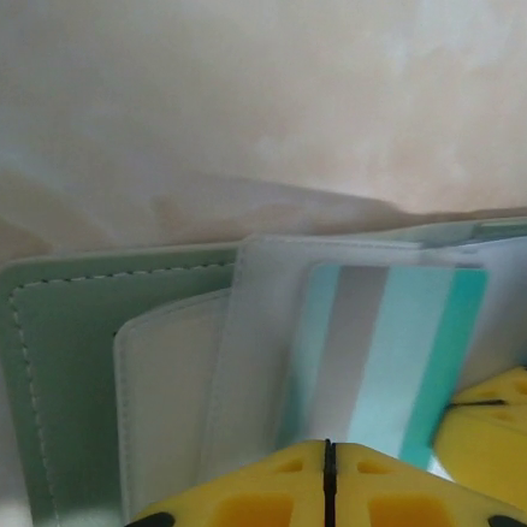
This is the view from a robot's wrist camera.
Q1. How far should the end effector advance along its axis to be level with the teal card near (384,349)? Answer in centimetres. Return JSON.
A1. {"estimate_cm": 2.2}

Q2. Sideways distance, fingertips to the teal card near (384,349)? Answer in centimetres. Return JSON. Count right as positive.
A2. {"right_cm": 1.2}

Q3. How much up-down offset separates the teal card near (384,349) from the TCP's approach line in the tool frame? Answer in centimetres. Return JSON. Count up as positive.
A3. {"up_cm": 1.3}

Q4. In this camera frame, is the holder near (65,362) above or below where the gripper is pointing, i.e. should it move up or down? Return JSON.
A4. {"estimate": "up"}

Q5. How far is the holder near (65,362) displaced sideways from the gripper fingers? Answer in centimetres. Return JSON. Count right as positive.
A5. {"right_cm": -4.3}

